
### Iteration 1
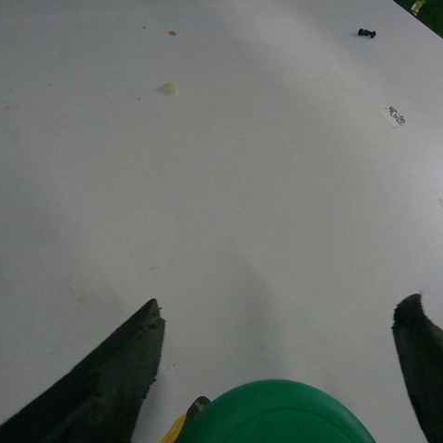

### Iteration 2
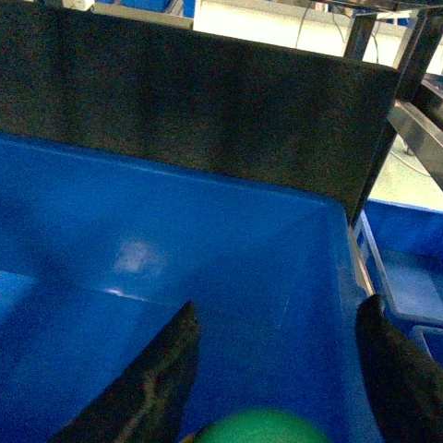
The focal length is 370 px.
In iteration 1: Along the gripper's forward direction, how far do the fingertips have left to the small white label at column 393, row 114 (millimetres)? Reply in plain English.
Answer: The remaining forward travel before the fingers are even with the small white label at column 393, row 114 is 193 millimetres.
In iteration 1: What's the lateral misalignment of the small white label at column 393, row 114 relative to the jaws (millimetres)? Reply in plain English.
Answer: For the fingers to line up with the small white label at column 393, row 114, the hand should shift 96 millimetres to the right.
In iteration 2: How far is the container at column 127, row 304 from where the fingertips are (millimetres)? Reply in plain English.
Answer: The gap from the gripper tips to the container at column 127, row 304 is around 337 millimetres.
